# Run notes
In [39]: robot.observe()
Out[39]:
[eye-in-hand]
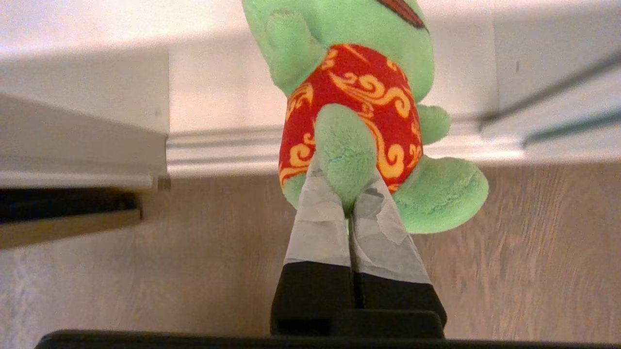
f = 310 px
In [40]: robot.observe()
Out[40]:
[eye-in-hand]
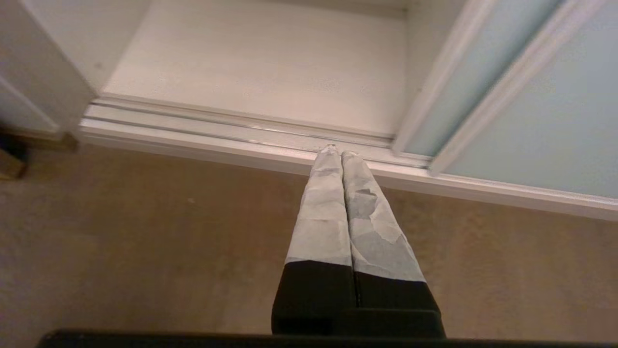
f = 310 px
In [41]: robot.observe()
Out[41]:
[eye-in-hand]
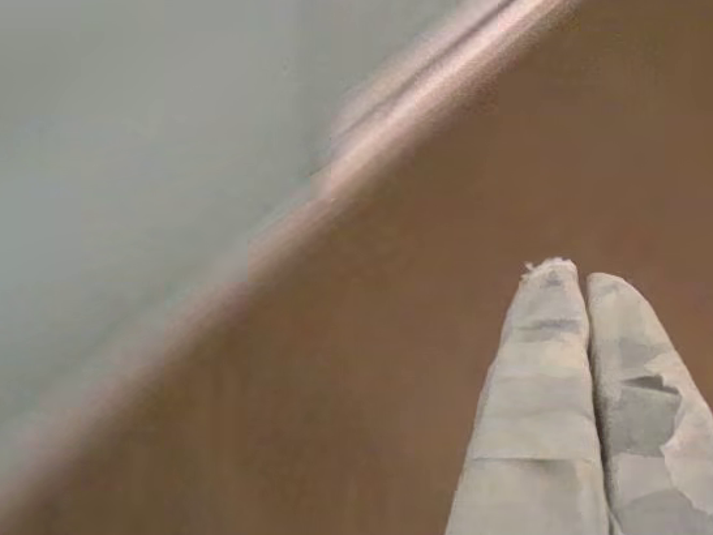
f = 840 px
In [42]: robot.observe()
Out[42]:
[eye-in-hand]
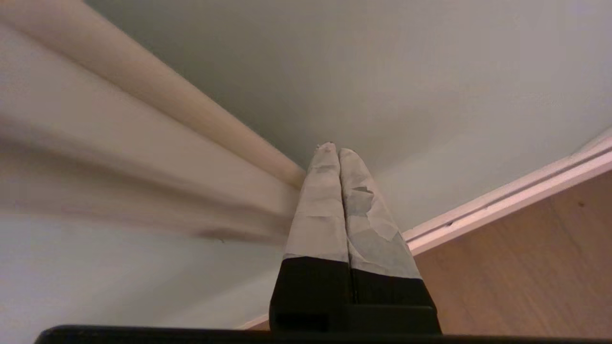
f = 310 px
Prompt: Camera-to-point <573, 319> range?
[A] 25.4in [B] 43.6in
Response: [A]

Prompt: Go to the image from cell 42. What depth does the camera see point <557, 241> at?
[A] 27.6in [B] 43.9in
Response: [A]

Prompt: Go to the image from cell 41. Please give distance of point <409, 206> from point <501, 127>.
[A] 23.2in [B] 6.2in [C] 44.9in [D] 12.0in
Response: [B]

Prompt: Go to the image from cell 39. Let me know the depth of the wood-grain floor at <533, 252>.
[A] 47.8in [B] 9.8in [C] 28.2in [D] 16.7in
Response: [C]

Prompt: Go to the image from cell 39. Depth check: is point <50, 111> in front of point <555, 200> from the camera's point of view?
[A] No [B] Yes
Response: [B]

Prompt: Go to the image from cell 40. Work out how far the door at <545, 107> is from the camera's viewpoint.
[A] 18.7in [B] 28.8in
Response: [A]

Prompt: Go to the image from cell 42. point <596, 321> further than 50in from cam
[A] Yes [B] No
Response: [B]

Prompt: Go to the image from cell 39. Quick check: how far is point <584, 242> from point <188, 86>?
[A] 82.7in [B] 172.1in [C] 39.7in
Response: [C]

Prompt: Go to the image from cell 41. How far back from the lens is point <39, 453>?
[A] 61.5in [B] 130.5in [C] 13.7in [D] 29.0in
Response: [D]

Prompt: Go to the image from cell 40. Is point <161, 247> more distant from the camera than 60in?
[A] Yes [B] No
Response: [B]

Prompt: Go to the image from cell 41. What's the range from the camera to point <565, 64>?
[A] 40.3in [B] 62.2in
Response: [A]

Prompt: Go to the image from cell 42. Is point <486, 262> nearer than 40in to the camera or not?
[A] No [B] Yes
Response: [B]

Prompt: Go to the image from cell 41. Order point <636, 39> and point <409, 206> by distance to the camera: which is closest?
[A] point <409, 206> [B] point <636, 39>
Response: [A]

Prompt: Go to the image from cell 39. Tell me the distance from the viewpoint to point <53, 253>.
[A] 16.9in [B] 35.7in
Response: [B]

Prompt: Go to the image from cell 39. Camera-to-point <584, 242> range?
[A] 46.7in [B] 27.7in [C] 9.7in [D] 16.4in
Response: [B]

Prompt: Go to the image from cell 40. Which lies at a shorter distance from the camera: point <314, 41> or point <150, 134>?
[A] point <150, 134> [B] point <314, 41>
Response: [A]

